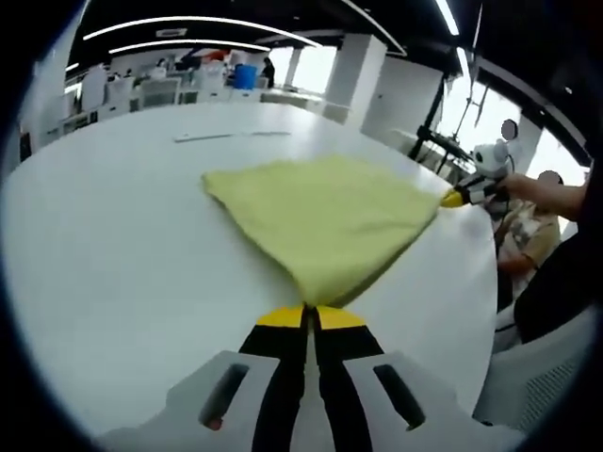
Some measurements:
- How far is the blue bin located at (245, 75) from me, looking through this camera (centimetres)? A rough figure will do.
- 188 centimetres, roughly.
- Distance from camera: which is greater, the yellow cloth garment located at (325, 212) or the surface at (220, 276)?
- The yellow cloth garment located at (325, 212) sits farther back.
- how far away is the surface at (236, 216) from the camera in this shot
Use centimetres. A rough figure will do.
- It's about 18 centimetres away.
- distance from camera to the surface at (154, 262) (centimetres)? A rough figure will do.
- 13 centimetres, roughly.
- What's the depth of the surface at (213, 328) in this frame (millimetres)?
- It's 106 millimetres away.
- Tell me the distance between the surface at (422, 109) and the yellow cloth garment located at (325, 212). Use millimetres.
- Close to 4651 millimetres.
